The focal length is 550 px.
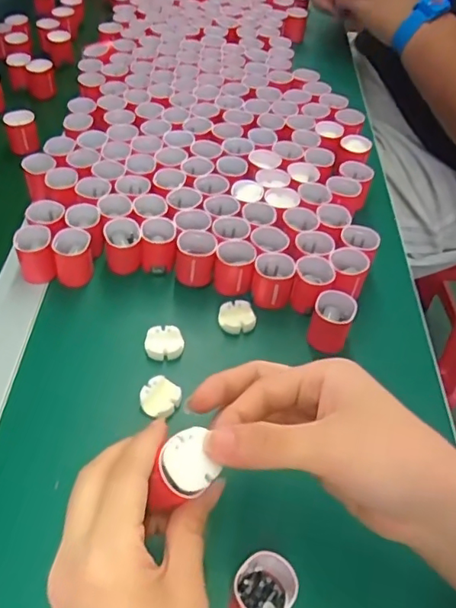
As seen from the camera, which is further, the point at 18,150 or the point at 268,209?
the point at 18,150

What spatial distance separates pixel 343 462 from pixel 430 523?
0.160 ft

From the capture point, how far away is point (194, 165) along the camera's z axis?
49.9cm

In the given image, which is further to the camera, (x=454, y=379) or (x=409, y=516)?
(x=454, y=379)

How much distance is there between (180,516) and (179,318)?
18.5 cm

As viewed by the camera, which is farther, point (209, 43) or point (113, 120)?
point (209, 43)

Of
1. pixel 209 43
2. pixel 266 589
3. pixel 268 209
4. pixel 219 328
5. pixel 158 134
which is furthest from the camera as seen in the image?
pixel 209 43

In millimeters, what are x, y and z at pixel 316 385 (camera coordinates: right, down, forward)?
(42, 39, 269)

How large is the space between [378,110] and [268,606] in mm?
689

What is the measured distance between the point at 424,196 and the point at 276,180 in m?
0.34

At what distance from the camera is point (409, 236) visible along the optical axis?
0.78m

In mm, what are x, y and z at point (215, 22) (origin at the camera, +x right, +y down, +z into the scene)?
(-16, -362, 695)

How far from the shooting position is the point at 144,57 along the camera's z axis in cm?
62.7

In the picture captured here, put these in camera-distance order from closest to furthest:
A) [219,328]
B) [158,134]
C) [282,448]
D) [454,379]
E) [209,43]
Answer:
[282,448] → [219,328] → [158,134] → [209,43] → [454,379]

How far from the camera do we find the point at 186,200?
469 mm

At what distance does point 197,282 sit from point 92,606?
0.876 ft

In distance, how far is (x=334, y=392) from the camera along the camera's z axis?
0.863 feet

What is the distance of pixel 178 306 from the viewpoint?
0.42 meters

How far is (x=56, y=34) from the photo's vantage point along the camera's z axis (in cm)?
67.2

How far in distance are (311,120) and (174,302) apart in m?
0.26

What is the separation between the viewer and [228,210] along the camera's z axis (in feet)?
1.53

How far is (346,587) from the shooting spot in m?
0.31

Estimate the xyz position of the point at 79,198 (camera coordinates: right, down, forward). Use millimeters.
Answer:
(-124, -88, 450)
